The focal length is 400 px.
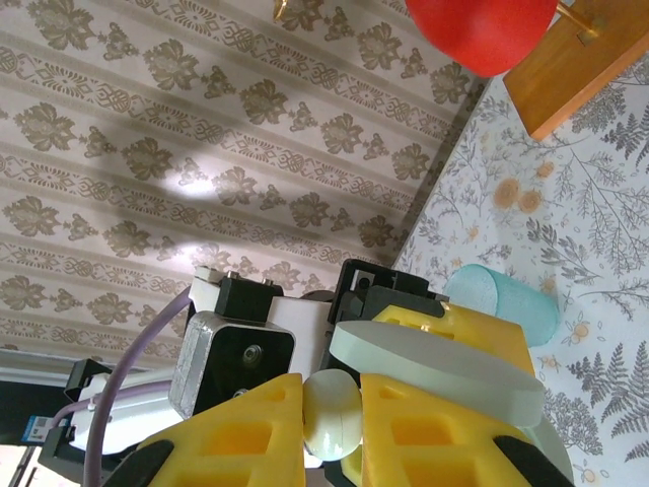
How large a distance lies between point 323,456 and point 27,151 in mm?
659

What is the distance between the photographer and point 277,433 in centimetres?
6.6

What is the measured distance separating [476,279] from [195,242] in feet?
1.565

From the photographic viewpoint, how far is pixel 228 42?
55.5cm

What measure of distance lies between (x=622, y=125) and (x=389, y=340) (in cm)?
41.4

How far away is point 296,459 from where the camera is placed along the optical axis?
63mm

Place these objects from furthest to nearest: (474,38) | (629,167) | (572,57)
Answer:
(572,57), (629,167), (474,38)

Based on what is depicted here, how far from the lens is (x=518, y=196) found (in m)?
0.481

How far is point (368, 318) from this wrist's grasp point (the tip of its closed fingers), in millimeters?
75

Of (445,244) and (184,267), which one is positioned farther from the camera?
(184,267)

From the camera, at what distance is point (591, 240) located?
1.257 ft

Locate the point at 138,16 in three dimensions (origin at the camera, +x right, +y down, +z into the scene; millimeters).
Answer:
(-250, -299, 518)

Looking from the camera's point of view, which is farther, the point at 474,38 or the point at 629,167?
the point at 629,167

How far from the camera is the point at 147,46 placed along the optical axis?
21.05 inches

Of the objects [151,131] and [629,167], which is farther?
[151,131]

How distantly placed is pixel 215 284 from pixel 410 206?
1.985 feet

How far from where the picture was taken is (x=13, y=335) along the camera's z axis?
67.5 cm

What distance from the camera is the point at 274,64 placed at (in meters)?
0.582

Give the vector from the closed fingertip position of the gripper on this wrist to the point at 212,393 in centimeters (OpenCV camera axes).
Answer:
(-4.5, 2.1, 5.6)

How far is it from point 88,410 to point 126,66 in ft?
1.446

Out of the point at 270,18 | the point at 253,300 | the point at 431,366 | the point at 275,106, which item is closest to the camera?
the point at 431,366

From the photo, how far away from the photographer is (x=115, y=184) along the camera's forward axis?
0.605 metres

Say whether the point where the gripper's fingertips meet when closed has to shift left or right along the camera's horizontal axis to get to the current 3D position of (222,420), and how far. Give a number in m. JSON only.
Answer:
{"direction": "left", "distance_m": 0.020}

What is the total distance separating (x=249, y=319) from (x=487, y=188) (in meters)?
0.454

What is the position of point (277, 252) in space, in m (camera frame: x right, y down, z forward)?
(-0.091, 0.016, 0.721)

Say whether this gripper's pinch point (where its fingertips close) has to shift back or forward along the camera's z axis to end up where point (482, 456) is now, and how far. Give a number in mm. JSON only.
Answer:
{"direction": "back", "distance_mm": 35}

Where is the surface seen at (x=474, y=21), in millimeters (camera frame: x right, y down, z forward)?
(105, -159, 282)
